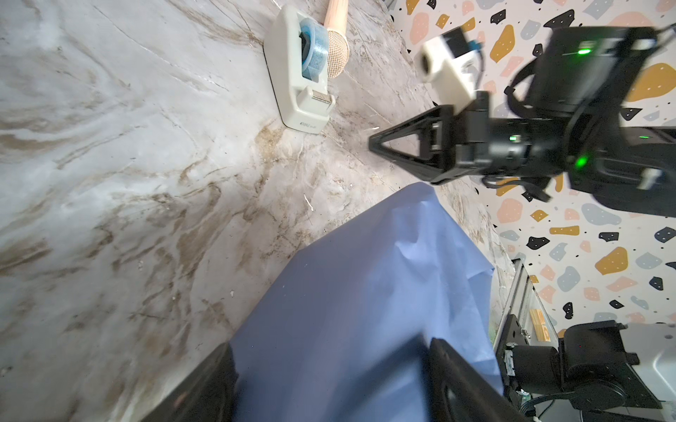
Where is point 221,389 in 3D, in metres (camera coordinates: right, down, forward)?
(-0.039, 0.055, 0.083)

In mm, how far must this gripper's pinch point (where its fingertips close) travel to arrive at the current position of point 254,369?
34

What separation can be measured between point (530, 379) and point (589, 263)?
0.362 meters

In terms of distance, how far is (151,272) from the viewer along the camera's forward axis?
0.498 ft

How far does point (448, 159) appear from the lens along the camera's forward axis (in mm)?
231

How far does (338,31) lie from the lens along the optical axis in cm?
30.0

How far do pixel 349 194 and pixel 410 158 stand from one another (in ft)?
0.265

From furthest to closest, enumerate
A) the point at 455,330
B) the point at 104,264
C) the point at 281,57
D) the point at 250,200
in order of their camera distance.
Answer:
the point at 281,57, the point at 250,200, the point at 104,264, the point at 455,330

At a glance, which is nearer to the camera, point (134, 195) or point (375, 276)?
point (375, 276)

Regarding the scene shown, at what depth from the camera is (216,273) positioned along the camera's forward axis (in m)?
0.175

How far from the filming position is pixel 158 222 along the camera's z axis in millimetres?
162

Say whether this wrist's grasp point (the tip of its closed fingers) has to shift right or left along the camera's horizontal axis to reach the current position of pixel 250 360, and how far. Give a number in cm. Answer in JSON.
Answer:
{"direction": "left", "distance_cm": 3.7}

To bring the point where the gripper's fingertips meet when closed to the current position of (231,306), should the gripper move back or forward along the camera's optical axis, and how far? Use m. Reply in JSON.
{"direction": "forward", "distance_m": 0.079}

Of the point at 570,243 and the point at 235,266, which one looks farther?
the point at 570,243

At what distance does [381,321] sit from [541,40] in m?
0.690

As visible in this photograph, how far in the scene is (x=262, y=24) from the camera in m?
0.290

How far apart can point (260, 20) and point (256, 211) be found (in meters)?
0.238

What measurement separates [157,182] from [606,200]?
0.369 m

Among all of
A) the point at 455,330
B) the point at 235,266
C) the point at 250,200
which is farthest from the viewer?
the point at 250,200

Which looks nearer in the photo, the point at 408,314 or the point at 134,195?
the point at 408,314

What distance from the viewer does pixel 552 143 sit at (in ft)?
0.752

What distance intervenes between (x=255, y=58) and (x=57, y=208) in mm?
221

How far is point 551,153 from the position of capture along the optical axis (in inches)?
9.06

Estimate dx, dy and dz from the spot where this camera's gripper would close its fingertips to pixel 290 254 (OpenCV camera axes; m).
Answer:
(-0.038, -0.024, 0.121)

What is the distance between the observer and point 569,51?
0.195 meters

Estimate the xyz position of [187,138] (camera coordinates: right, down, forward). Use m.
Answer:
(-0.118, -0.064, 0.192)

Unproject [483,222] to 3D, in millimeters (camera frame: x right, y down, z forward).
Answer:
(345, -1, 541)
